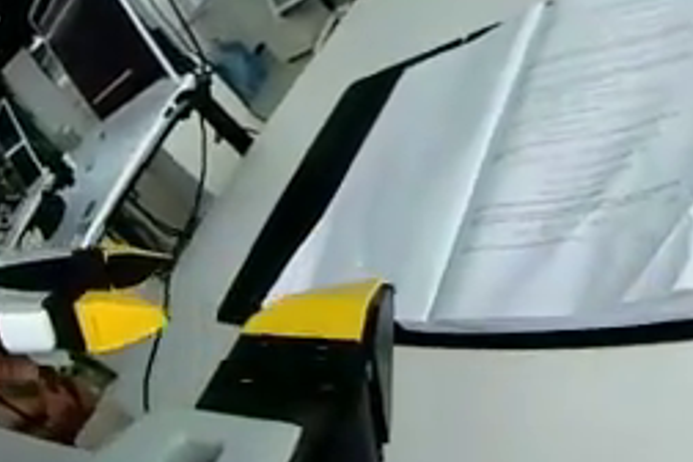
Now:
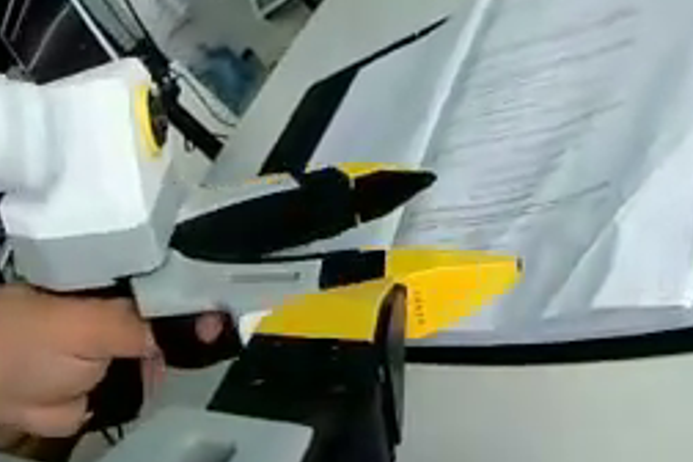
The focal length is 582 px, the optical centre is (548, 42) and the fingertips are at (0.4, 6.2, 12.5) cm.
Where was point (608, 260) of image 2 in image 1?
[686, 250]
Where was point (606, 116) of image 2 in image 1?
[672, 121]
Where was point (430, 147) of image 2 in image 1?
[492, 146]
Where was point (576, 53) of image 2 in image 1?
[636, 62]
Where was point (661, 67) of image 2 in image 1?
out of view
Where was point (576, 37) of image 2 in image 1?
[635, 47]
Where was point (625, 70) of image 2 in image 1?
[688, 79]
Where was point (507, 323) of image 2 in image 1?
[586, 307]
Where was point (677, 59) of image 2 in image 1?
out of view
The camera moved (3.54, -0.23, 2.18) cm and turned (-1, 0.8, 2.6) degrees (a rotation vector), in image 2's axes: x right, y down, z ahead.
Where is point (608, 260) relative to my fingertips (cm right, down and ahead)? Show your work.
In image 1: (686, 250)
Lens distortion: too large to triangulate
Depth by eye: about 20.8 cm
Right of the camera: about 2.2 cm
Down from the camera: about 8.2 cm
From the fingertips = (right, down, depth) - fingertips = (2.2, 8.2, 20.8) - (0.4, 6.2, 12.5) = (1.8, 2.0, 8.3) cm
Between the fingers? no
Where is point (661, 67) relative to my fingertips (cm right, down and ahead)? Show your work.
In image 1: out of view, so can't triangulate
Depth by eye: about 28.8 cm
Right of the camera = (x - centre x) * depth / focal length = (661 - 548) * 28.8 / 582 = 5.6 cm
Down from the camera = (y - centre y) * depth / focal length = (67 - 42) * 28.8 / 582 = 1.2 cm
From the fingertips = (right, down, depth) - fingertips = (5.6, 1.2, 28.8) - (0.4, 6.2, 12.5) = (5.2, -5.0, 16.3) cm
Between the fingers? no
